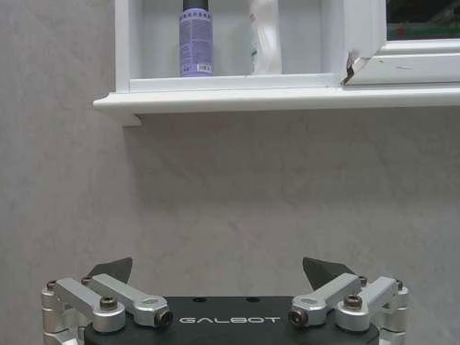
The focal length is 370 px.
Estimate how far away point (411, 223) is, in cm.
53.1
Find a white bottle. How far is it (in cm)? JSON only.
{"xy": [267, 59], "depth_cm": 46.7}
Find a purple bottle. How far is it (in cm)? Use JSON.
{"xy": [196, 18], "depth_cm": 46.5}
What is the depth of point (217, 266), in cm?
54.6
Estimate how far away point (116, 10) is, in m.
0.45
